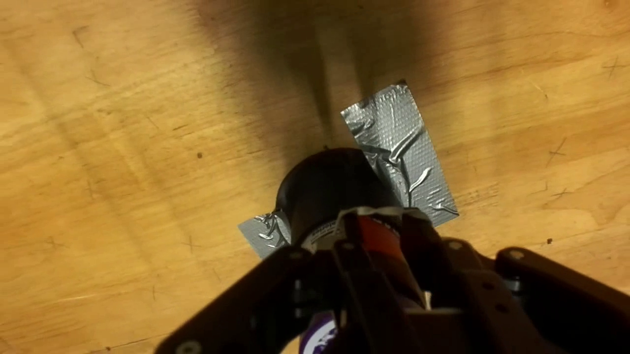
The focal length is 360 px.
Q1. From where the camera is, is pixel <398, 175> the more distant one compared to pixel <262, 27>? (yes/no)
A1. Yes

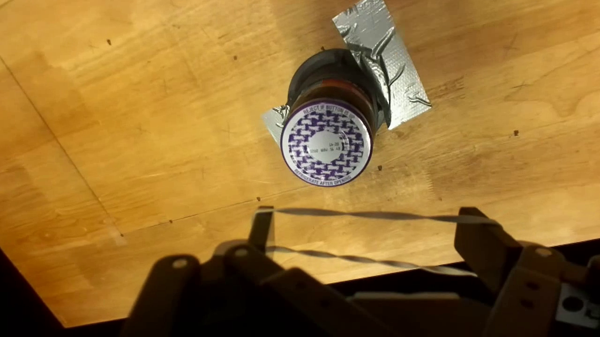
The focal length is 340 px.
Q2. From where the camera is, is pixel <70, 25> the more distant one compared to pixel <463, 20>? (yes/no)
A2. Yes

